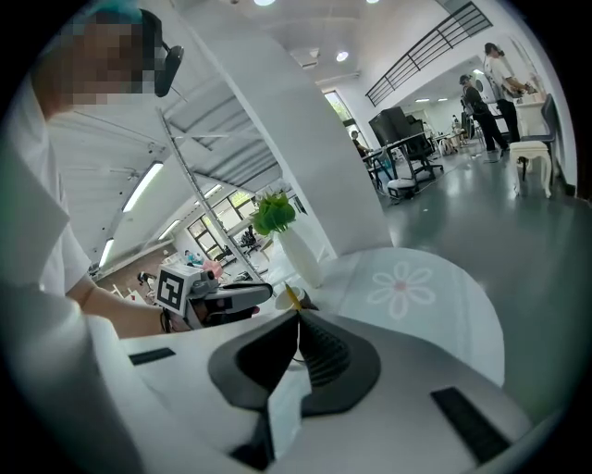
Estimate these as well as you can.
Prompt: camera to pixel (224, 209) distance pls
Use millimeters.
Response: 4123 millimeters

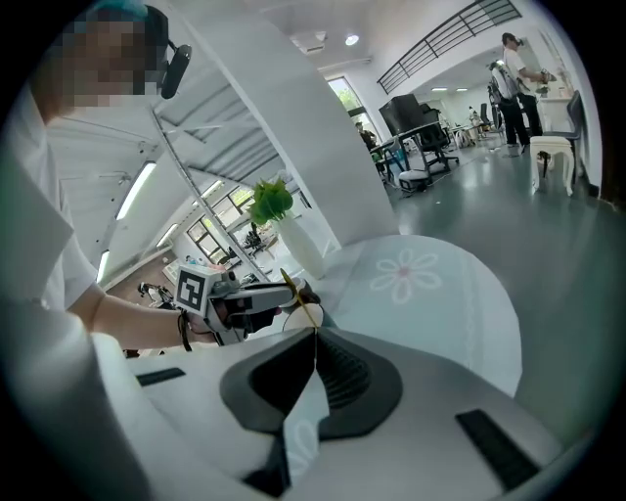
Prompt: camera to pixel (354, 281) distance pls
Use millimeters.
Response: 365 millimeters

